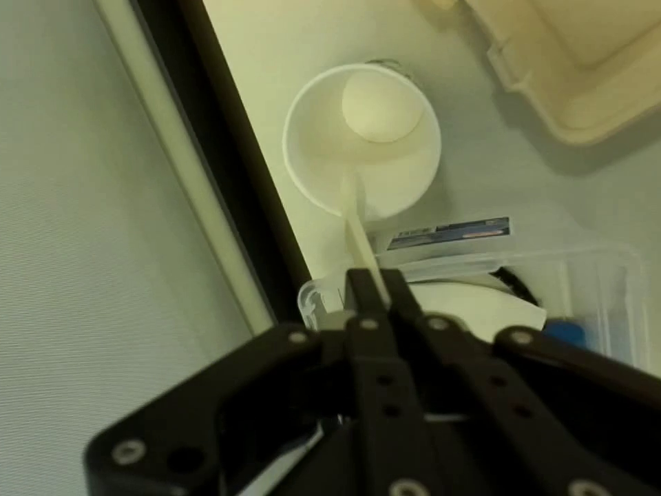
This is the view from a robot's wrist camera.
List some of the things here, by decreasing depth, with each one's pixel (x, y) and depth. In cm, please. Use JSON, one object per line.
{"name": "black cable", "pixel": [516, 286], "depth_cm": 40.9}
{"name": "white paper cup", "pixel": [318, 144], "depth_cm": 33.3}

